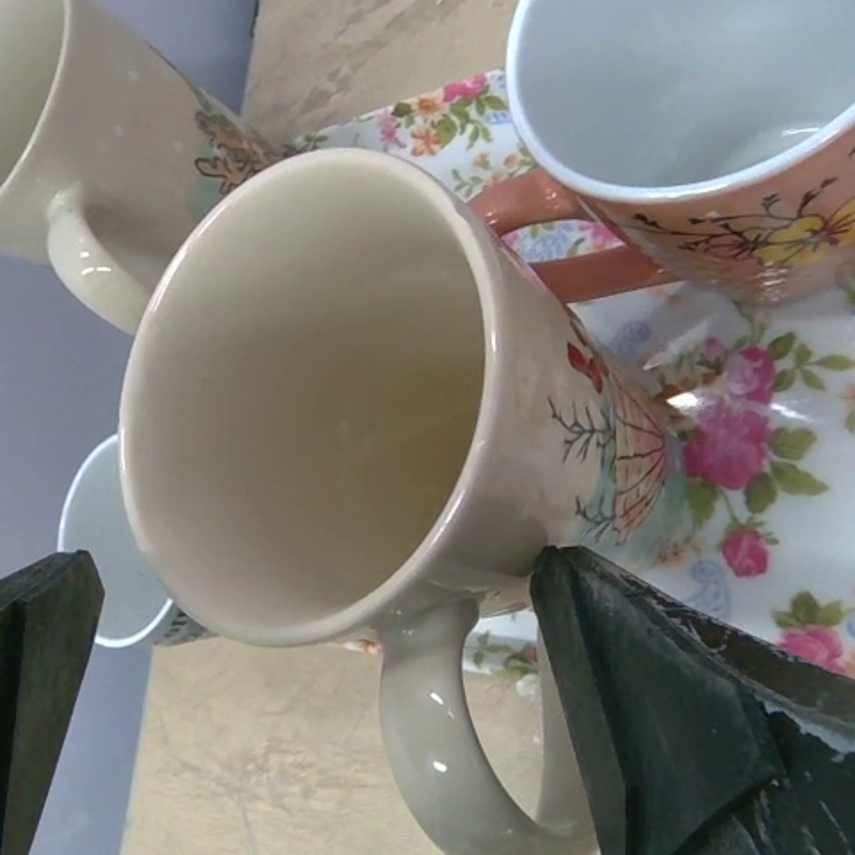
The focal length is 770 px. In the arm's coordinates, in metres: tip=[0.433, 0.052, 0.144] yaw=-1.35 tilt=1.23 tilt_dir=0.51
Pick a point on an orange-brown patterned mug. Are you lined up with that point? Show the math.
Orange-brown patterned mug: pixel (734, 125)
Where the gripper would land, going straight down: (351, 569)
Offset right in the picture ~ 0.071 m
Offset up in the picture ~ 0.124 m
Picture right, in the arm's axes = (cos(yaw), sin(yaw)) = (cos(-1.35), sin(-1.35)) = (0.219, -0.976)
Picture up, in the arm's axes = (-sin(yaw), cos(yaw)) = (0.976, 0.219)
Move = offset right * picture right + offset up * picture up = 0.071 * (0.219, -0.976) + 0.124 * (0.976, 0.219) = (0.137, -0.042) m
Target = tip + move = (0.433, 0.052) + (0.137, -0.042) = (0.570, 0.010) m
Distance to move = sqrt(0.137**2 + (-0.042)**2) = 0.143 m
Lined up (within 0.02 m)? 0.143 >= 0.02, so no
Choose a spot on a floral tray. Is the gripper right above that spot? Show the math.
Floral tray: pixel (818, 560)
Where the gripper would land, going straight down: (351, 569)
Offset right in the picture ~ 0.068 m
Offset up in the picture ~ 0.008 m
Picture right, in the arm's axes = (cos(yaw), sin(yaw)) = (cos(-1.35), sin(-1.35)) = (0.219, -0.976)
Picture up, in the arm's axes = (-sin(yaw), cos(yaw)) = (0.976, 0.219)
Move = offset right * picture right + offset up * picture up = 0.068 * (0.219, -0.976) + 0.008 * (0.976, 0.219) = (0.023, -0.065) m
Target = tip + move = (0.433, 0.052) + (0.023, -0.065) = (0.456, -0.013) m
Distance to move = sqrt(0.023**2 + (-0.065)**2) = 0.069 m
Lined up (within 0.02 m)? 0.069 >= 0.02, so no
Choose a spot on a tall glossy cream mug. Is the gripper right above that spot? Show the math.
Tall glossy cream mug: pixel (84, 155)
Where the gripper would land, going straight down: (351, 569)
Offset right in the picture ~ -0.088 m
Offset up in the picture ~ 0.128 m
Picture right, in the arm's axes = (cos(yaw), sin(yaw)) = (cos(-1.35), sin(-1.35)) = (0.219, -0.976)
Picture up, in the arm's axes = (-sin(yaw), cos(yaw)) = (0.976, 0.219)
Move = offset right * picture right + offset up * picture up = -0.088 * (0.219, -0.976) + 0.128 * (0.976, 0.219) = (0.106, 0.114) m
Target = tip + move = (0.433, 0.052) + (0.106, 0.114) = (0.539, 0.166) m
Distance to move = sqrt(0.106**2 + 0.114**2) = 0.156 m
Lined up (within 0.02 m)? 0.156 >= 0.02, so no
